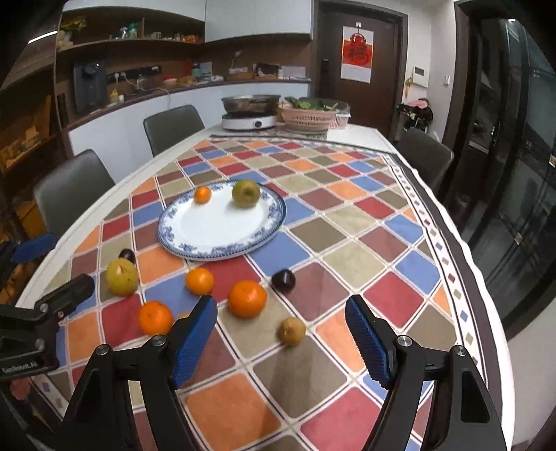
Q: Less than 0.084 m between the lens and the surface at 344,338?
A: no
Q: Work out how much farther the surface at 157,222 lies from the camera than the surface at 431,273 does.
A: 0.077 m
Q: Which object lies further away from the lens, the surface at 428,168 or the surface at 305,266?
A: the surface at 428,168
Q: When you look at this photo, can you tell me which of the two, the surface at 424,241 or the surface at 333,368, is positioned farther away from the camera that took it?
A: the surface at 424,241
